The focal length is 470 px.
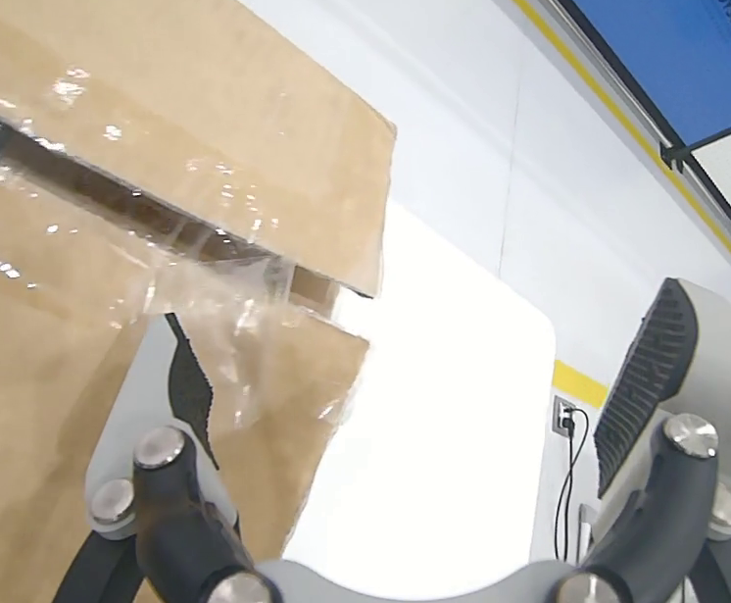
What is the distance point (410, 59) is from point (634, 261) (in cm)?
137.3

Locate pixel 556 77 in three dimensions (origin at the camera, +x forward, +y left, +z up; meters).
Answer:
(1.948, -0.817, 0.962)

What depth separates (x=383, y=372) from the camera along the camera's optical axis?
408mm

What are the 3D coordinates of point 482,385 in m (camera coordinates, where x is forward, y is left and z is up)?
(0.466, -0.111, -0.091)

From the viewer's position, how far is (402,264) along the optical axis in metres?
0.440

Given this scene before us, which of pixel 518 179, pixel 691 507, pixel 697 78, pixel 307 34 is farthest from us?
pixel 697 78

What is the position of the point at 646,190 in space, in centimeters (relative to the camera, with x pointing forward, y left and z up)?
(227.5, -144.0, 54.1)

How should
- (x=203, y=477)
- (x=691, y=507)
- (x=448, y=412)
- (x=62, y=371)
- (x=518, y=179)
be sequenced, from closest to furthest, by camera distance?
1. (x=691, y=507)
2. (x=203, y=477)
3. (x=62, y=371)
4. (x=448, y=412)
5. (x=518, y=179)

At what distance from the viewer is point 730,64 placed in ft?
6.593

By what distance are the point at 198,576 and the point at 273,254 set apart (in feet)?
0.365

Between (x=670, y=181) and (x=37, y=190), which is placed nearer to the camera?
(x=37, y=190)

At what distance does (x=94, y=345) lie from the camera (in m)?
0.144

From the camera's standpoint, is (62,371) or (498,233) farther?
(498,233)

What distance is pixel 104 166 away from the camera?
0.479 ft

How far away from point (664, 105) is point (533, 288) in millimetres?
1707

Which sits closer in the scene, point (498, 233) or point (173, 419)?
point (173, 419)

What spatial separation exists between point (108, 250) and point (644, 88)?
2.865 meters

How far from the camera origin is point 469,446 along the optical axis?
1.453ft

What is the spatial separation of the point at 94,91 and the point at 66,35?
2.3 centimetres

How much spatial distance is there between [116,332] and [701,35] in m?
2.733

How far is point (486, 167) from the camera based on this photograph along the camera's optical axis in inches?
60.28

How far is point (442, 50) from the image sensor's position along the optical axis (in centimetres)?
152.9

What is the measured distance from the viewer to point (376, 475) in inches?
15.23
